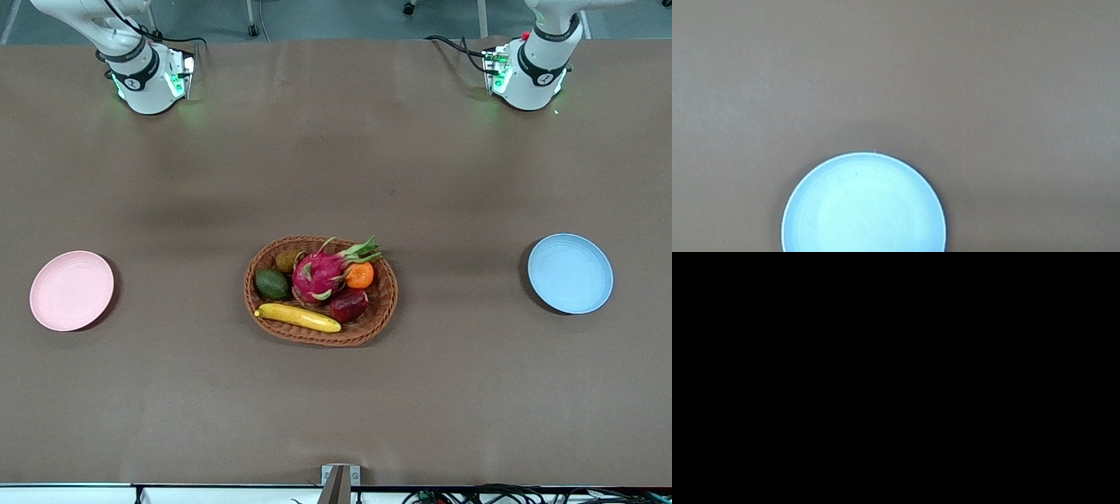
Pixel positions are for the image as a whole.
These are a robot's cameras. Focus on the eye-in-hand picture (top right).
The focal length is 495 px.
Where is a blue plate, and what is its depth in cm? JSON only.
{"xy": [864, 234], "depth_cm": 61.0}
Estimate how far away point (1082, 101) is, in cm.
62.3
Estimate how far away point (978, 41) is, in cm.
61.6
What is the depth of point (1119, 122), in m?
0.63
